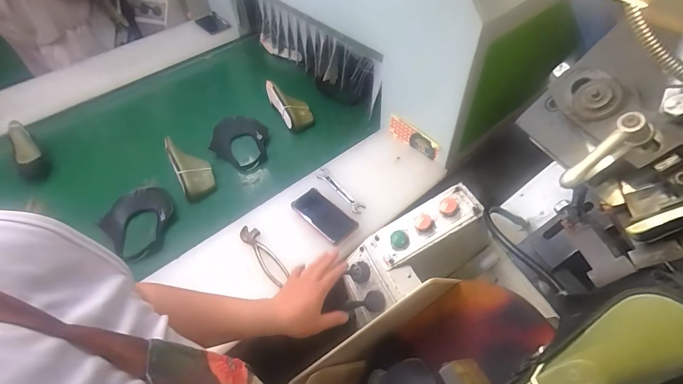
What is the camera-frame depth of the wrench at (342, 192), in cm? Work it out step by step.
Edge pixels: (318, 170), (360, 210)
Real span across the view ≈ 15.0 cm
Span in the image = √((360 - 318)² + (210 - 170)²) = 58 px
Focal length ≈ 350 px
Distance from the camera = focal length × real span / span in the image = 350 × 15.0 / 58 = 90.5 cm
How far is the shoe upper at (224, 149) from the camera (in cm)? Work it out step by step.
Edge pixels: (210, 143), (268, 143)
Real span across the view ≈ 18.0 cm
Span in the image = 268 - 210 = 58 px
Distance from the camera = focal length × real span / span in the image = 350 × 18.0 / 58 = 108.6 cm
